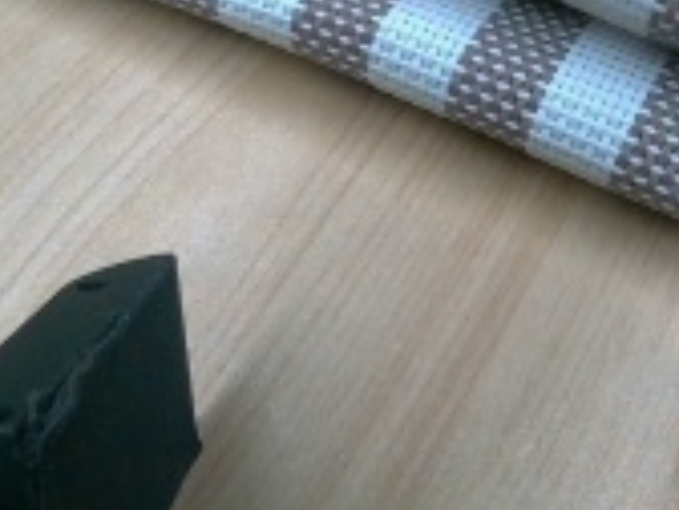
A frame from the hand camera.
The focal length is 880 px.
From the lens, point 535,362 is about one hundred fourteen millimetres away.
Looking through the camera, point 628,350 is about one hundred fifteen millimetres away.
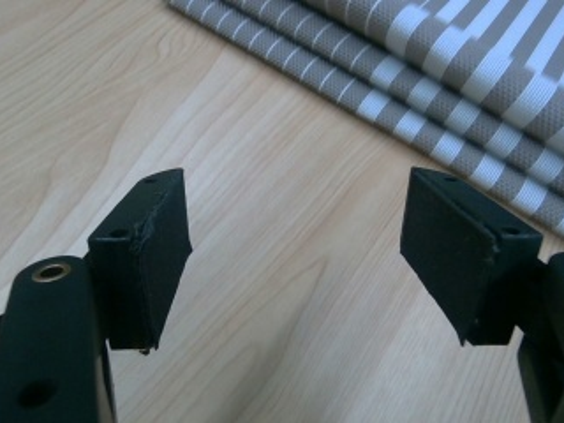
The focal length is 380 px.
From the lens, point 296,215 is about one hundred eighty-eight millimetres away.
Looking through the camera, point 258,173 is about one hundred ninety-seven millimetres away.
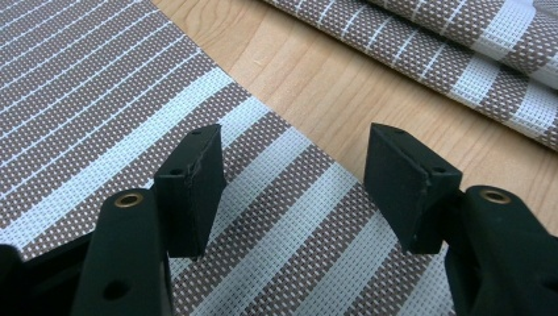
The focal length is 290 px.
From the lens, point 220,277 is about ninety-five millimetres away.
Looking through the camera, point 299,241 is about ninety-nine millimetres away.
